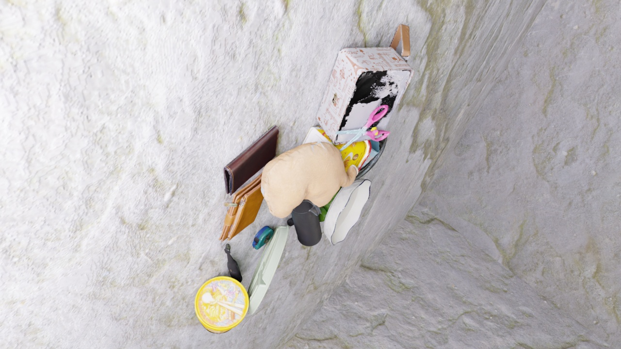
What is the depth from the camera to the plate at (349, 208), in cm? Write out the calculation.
Edges: (362, 179), (331, 244)
True span parallel to the image plane ≈ 20.2 cm
Apparent span = √((362 − 331)² + (244 − 179)²) = 72 px
Focal length ≈ 450 px
Depth = focal length × true span / apparent span = 450 × 20.2 / 72 = 126.2 cm
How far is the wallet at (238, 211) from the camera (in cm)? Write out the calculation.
Edges: (260, 173), (221, 241)
True span parallel to the image plane ≈ 15.2 cm
Apparent span = √((260 − 221)² + (241 − 173)²) = 78 px
Depth = focal length × true span / apparent span = 450 × 15.2 / 78 = 87.7 cm
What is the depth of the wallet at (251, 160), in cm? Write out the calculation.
Edges: (224, 184), (277, 136)
True span parallel to the image plane ≈ 12.6 cm
Apparent span = √((277 − 224)² + (184 − 136)²) = 72 px
Depth = focal length × true span / apparent span = 450 × 12.6 / 72 = 78.8 cm
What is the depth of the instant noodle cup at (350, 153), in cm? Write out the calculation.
Edges: (304, 140), (367, 159)
True span parallel to the image plane ≈ 14.2 cm
Apparent span = √((367 − 304)² + (159 − 140)²) = 66 px
Depth = focal length × true span / apparent span = 450 × 14.2 / 66 = 96.8 cm
